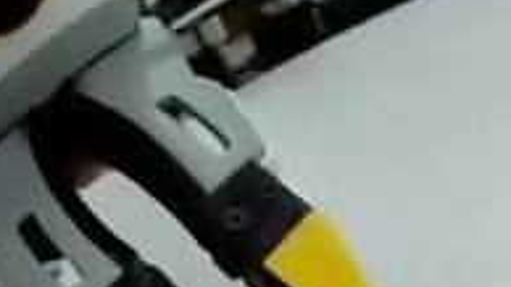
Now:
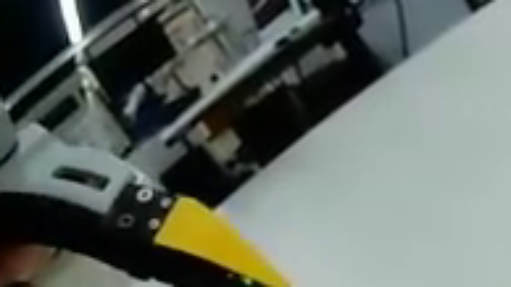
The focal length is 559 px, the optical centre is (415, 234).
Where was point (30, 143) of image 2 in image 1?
moved
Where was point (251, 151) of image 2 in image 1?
[262, 58]
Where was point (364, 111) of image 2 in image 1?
[382, 34]
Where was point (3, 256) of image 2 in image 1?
moved
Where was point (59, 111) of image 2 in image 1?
out of view
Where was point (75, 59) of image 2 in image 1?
out of view
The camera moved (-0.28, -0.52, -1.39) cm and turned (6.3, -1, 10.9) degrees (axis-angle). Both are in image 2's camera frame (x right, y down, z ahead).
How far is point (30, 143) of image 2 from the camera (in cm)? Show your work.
In image 1: it moved, so can't triangulate
Depth ≈ 18.2 cm
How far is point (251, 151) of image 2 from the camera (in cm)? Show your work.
In image 1: (262, 58)
Lens distortion: too large to triangulate
Depth ≈ 347.8 cm
